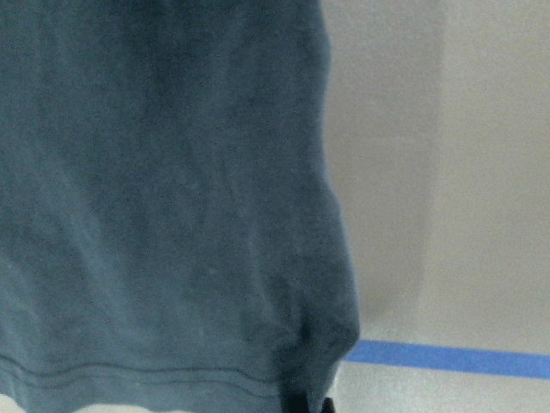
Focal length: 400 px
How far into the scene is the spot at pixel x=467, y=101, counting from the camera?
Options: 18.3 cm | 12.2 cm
12.2 cm
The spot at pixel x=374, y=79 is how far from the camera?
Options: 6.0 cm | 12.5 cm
12.5 cm
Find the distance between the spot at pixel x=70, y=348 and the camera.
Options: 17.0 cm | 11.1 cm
17.0 cm
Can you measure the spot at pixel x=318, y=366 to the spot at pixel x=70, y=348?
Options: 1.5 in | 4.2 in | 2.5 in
4.2 in
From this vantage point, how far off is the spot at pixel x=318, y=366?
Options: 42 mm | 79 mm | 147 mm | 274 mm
147 mm
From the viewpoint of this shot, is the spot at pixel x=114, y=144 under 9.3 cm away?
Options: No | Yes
No
